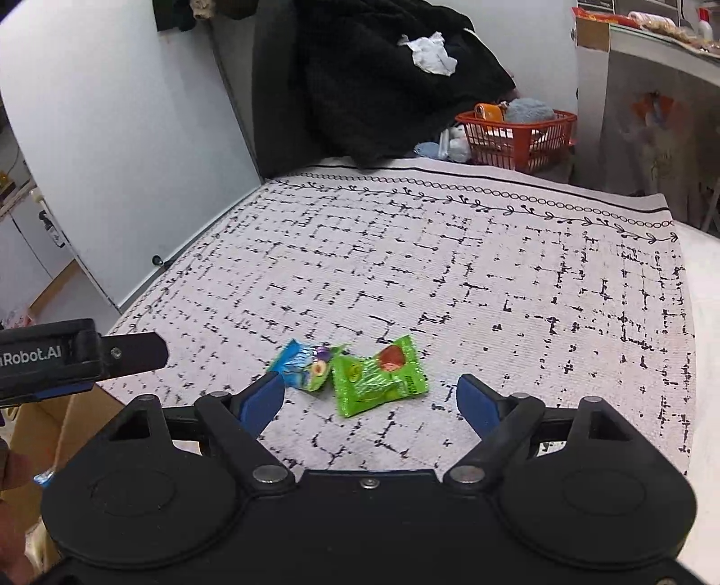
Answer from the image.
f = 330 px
distance from camera to the orange basket @ (x=518, y=135)?
Options: 0.733m | 0.377m

0.377m

Is the spot at pixel (x=134, y=167) nearer to the camera than the spot at pixel (x=453, y=451), or the other way round?
Options: the spot at pixel (x=453, y=451) | the spot at pixel (x=134, y=167)

the spot at pixel (x=453, y=451)

which one is more distant the spot at pixel (x=348, y=565) or the patterned white cloth @ (x=450, y=270)
Options: the spot at pixel (x=348, y=565) | the patterned white cloth @ (x=450, y=270)

the patterned white cloth @ (x=450, y=270)

Report the depth value at the blue snack packet @ (x=303, y=363).
Options: 0.507m | 1.034m | 0.249m | 2.106m

0.249m

For this image, determine the depth of the green snack packet @ (x=378, y=376).
Options: 0.110m | 0.026m | 0.226m | 0.054m

0.226m

Does the camera see the spot at pixel (x=273, y=191) from a shorter distance than the spot at pixel (x=101, y=454)?
Options: Yes | No

No

